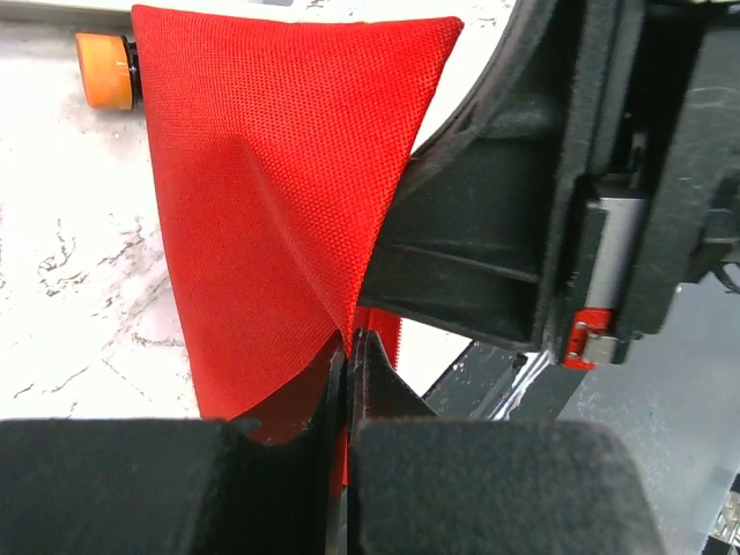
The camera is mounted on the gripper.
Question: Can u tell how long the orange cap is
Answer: 28mm

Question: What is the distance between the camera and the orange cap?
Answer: 179mm

